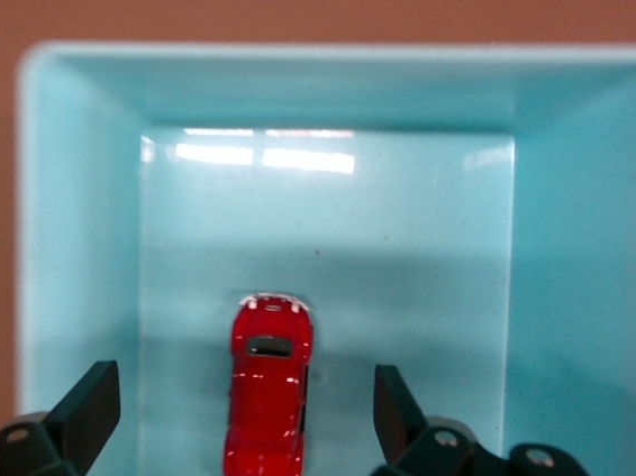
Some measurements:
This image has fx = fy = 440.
Which way to the blue box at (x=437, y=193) from the tool tip, left or right?
=> right
Lateral shift needed to align the end effector with the toy at (x=272, y=332), in meters? Number only. Count right as positive.
=> +0.008
What's the along-axis gap between the gripper tips and the blue box, in meters? Number only.
=> 0.098
